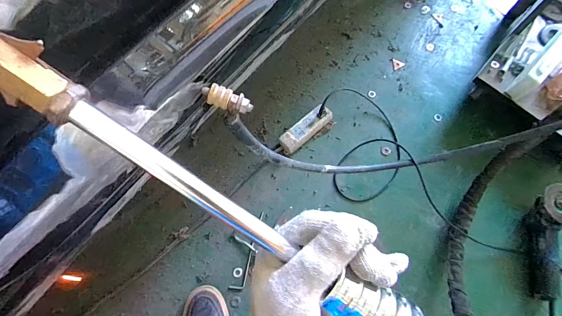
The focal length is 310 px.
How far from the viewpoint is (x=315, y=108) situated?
913 mm

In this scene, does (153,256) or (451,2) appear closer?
(153,256)

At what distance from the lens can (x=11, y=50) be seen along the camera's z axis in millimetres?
164

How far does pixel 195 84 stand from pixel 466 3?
1176 mm

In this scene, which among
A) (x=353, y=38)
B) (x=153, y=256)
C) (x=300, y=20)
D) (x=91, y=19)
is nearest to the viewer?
(x=91, y=19)

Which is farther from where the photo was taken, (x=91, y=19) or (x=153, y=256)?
(x=153, y=256)

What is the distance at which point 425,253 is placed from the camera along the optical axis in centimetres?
81.2

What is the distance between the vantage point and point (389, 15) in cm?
106.5

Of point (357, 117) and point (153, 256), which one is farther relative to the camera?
point (357, 117)

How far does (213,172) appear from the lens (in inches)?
33.99

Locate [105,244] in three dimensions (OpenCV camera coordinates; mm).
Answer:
(-443, 222, 795)

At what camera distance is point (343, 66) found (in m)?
1.012

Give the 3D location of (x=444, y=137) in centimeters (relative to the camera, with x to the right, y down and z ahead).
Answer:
(49.9, -6.3, 91.1)

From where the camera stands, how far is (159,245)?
81.4 cm

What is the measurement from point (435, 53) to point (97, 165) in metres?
1.069

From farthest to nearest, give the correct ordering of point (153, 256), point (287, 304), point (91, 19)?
1. point (153, 256)
2. point (91, 19)
3. point (287, 304)

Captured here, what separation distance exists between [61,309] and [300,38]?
1.004 meters

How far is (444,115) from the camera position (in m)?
0.939

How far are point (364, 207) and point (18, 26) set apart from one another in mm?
796

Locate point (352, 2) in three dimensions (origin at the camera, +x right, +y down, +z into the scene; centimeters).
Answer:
(25.2, -54.3, 107.4)

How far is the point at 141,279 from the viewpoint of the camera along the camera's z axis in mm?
787

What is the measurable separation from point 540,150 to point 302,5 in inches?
40.47

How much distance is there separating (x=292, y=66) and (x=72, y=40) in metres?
0.838
